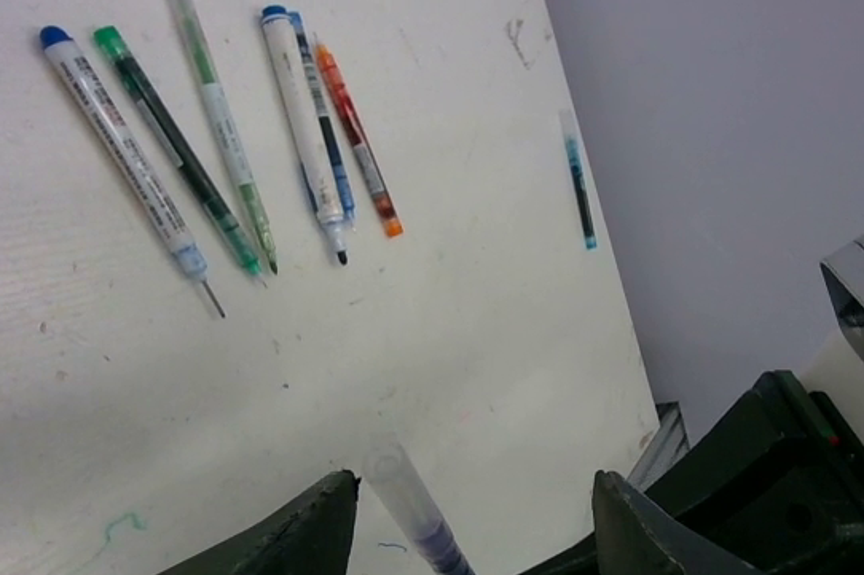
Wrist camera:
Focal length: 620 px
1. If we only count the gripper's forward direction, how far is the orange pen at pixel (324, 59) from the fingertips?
Approx. 29.2 cm.
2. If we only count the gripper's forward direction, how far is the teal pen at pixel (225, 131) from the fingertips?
Approx. 20.3 cm.
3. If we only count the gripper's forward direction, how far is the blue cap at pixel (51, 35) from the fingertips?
Approx. 17.4 cm.
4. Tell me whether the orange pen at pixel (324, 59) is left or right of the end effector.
Left, I think.
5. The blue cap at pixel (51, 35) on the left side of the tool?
Yes
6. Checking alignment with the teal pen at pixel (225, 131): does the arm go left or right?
My answer: left.
